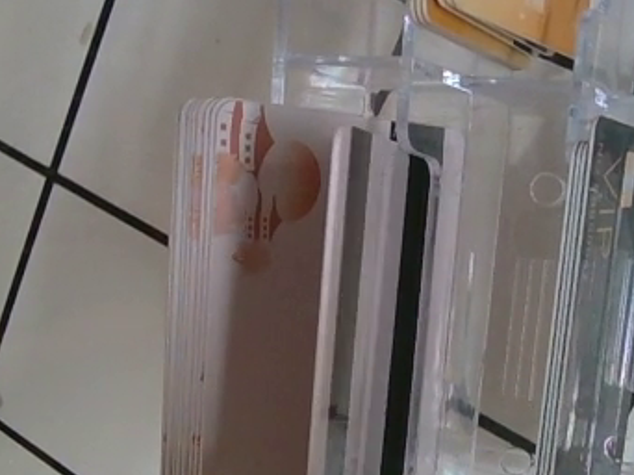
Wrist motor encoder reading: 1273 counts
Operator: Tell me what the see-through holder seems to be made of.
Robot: It seems to be made of clear plastic.
Operator: Give me the difference in range between the surface at (76, 336) and the surface at (568, 52), the first being farther.
Robot: Around 122 millimeters.
Operator: For the log: distance between the surface at (63, 182) and the credit card at (266, 349)?
Robot: Around 180 millimeters.
Operator: what is distance of the credit card at (266, 349) to the camera
Robot: Around 104 millimeters.
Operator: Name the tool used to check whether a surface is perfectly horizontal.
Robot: A spirit level
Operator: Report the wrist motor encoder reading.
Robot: The wrist motor encoder reads 1273 counts.
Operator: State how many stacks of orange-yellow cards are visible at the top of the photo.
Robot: One
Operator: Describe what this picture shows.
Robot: Stacks of plastic-looking cards stand in a clear holder above a pale tiled surface with dark grout lines.
